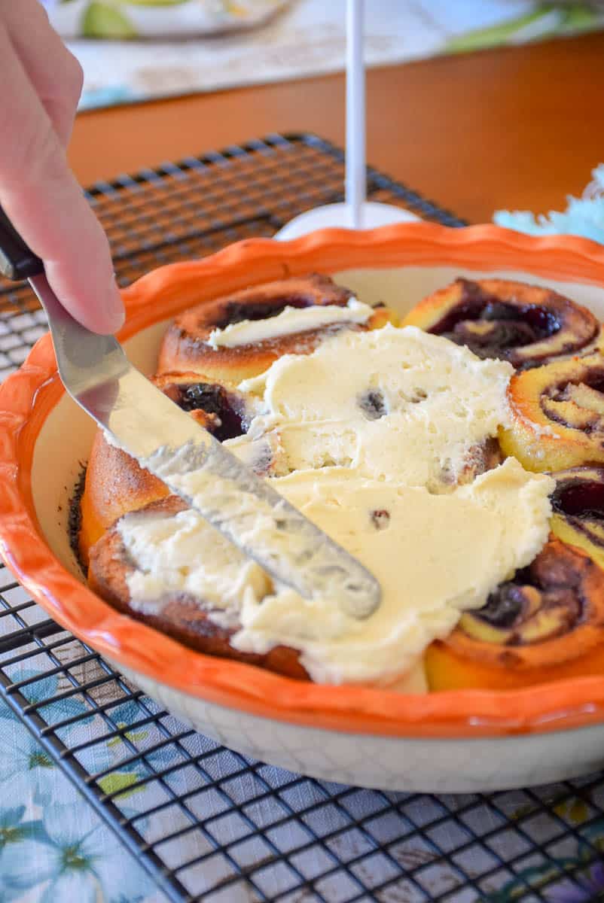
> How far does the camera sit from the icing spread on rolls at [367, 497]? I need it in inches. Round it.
18
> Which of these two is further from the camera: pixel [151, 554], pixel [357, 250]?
pixel [357, 250]
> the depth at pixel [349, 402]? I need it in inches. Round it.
20
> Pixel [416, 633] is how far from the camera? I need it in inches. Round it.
16
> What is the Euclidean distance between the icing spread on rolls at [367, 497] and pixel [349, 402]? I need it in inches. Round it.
2
